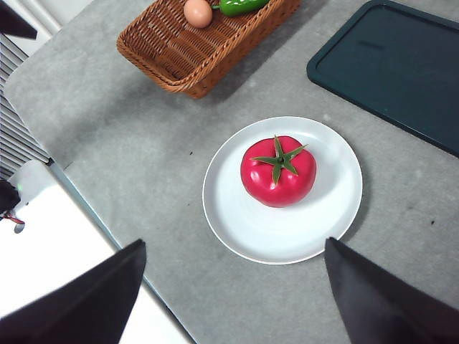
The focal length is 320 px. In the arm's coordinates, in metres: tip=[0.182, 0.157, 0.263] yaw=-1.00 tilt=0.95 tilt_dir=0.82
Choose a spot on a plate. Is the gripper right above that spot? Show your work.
Plate: at (265, 234)
Going straight down, the gripper lands at: (313, 320)
Gap right in the picture ≈ -0.042 m
Gap up in the picture ≈ 0.089 m
Picture right, in the arm's axes = (cos(yaw), sin(yaw)) = (cos(-1.00), sin(-1.00)) = (0.540, -0.841)
Picture up, in the arm's axes = (-sin(yaw), cos(yaw)) = (0.841, 0.540)
Move = gap right · picture right + gap up · picture up = -0.042 · (0.540, -0.841) + 0.089 · (0.841, 0.540) = (0.052, 0.083) m
Target = tip + move = (0.182, 0.157) + (0.052, 0.083) = (0.234, 0.240) m
Length of the move = √(0.052² + 0.083²) = 0.098 m
Lined up (within 0.02 m)? 0.098 ≥ 0.02, so no
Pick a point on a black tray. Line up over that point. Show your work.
Black tray: at (391, 60)
Going straight down, the gripper lands at: (313, 320)
Gap right in the picture ≈ 0.134 m
Gap up in the picture ≈ 0.299 m
Picture right, in the arm's axes = (cos(yaw), sin(yaw)) = (cos(-1.00), sin(-1.00)) = (0.540, -0.841)
Picture up, in the arm's axes = (-sin(yaw), cos(yaw)) = (0.841, 0.540)
Move = gap right · picture right + gap up · picture up = 0.134 · (0.540, -0.841) + 0.299 · (0.841, 0.540) = (0.324, 0.049) m
Target = tip + move = (0.182, 0.157) + (0.324, 0.049) = (0.506, 0.206) m
Length of the move = √(0.324² + 0.049²) = 0.328 m
Lined up before moving (within 0.02 m)? 0.328 ≥ 0.02, so no
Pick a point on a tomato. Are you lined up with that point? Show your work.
Tomato: at (277, 178)
Going straight down, the gripper lands at: (313, 320)
Gap right in the picture ≈ -0.013 m
Gap up in the picture ≈ 0.124 m
Picture right, in the arm's axes = (cos(yaw), sin(yaw)) = (cos(-1.00), sin(-1.00)) = (0.540, -0.841)
Picture up, in the arm's axes = (-sin(yaw), cos(yaw)) = (0.841, 0.540)
Move = gap right · picture right + gap up · picture up = -0.013 · (0.540, -0.841) + 0.124 · (0.841, 0.540) = (0.097, 0.078) m
Target = tip + move = (0.182, 0.157) + (0.097, 0.078) = (0.279, 0.235) m
Length of the move = √(0.097² + 0.078²) = 0.124 m
Lined up (within 0.02 m)? 0.124 ≥ 0.02, so no
